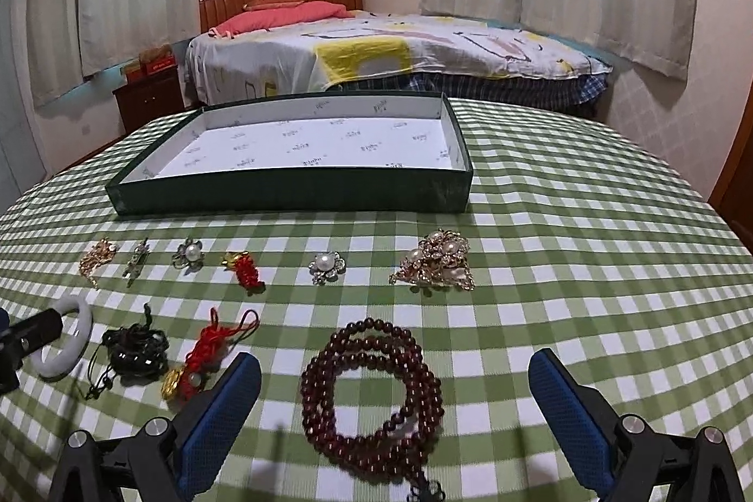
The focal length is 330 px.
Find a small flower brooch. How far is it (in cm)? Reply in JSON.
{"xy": [327, 267], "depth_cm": 19.3}
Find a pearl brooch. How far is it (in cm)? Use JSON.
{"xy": [437, 259], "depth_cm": 19.3}
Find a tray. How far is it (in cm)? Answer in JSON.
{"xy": [294, 195], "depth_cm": 23.1}
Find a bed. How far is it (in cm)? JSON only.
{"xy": [391, 45], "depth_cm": 58.5}
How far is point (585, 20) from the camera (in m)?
1.051
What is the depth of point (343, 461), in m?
0.116
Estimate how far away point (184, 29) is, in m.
1.510
